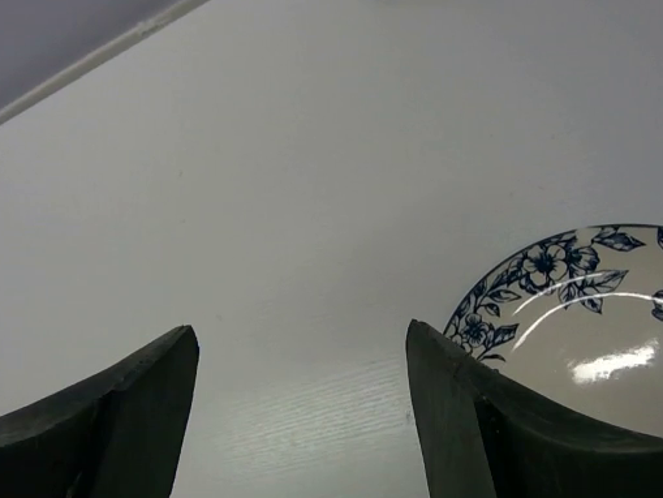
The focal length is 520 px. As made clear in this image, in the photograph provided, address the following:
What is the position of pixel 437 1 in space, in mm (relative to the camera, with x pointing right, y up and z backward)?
(88, 206, -438)

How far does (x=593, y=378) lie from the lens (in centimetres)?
30.3

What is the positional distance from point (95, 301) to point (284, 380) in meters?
0.225

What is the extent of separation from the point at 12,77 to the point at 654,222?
710mm

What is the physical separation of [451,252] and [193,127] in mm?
290

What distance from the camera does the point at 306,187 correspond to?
1.414 feet

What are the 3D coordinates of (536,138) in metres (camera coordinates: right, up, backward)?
(0.144, 0.077, -0.367)

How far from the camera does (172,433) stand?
0.397ft

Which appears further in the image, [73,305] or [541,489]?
[73,305]

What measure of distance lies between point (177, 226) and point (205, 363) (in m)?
0.135

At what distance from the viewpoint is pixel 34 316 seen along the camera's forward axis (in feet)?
1.710

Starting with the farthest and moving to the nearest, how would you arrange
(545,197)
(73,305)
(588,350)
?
(73,305), (545,197), (588,350)

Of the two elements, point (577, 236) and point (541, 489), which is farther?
point (577, 236)

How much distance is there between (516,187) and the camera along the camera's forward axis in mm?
362

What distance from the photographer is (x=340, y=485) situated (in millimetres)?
345

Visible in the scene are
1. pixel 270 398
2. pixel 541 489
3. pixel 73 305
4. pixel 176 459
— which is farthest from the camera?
pixel 73 305

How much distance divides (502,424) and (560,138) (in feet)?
1.077

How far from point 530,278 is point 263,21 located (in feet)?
1.192

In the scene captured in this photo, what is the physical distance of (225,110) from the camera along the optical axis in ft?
1.630

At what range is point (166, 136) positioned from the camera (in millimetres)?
521

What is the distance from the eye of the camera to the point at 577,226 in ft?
1.106

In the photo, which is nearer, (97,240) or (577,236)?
(577,236)

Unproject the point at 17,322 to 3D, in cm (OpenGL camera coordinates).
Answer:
(-33.2, -7.8, -52.9)
